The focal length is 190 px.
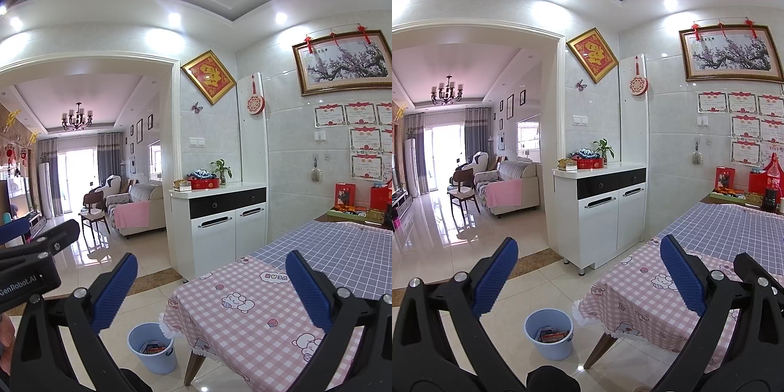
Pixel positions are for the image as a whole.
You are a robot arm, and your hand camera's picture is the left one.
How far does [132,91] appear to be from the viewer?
3094 mm

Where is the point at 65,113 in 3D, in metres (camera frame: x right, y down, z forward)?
(-2.773, -1.737, 2.908)

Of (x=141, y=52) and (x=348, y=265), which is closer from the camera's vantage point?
(x=348, y=265)

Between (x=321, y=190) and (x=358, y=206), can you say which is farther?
(x=321, y=190)

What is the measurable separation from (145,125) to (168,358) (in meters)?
4.08

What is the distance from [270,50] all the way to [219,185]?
160.3 centimetres

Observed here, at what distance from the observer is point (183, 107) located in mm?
1563

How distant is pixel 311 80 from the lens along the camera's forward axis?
45.34 inches

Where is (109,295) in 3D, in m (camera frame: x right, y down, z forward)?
(-0.048, 0.053, 0.082)

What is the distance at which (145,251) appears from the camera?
95.55 inches

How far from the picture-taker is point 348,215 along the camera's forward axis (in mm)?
881

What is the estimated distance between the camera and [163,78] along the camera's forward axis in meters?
1.60

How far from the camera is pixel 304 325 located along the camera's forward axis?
27.0cm

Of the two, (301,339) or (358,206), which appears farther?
(358,206)

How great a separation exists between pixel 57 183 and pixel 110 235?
136.73 inches

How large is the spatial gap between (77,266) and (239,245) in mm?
1970

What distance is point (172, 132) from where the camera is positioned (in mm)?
1543
